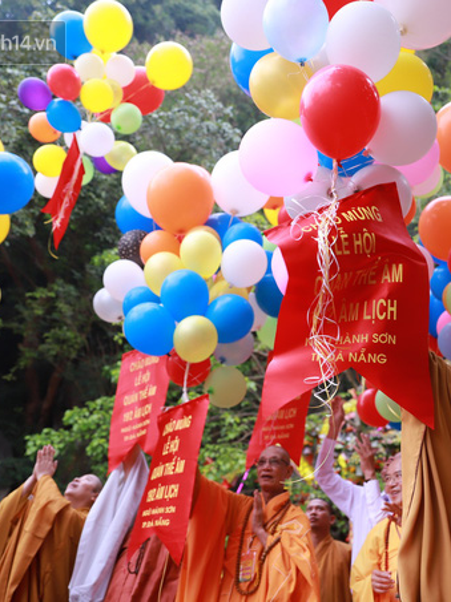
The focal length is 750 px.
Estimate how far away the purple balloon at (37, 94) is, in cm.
518.0
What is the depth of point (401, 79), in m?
3.211
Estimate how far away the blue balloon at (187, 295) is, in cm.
384.4
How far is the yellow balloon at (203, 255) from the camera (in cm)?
399.6
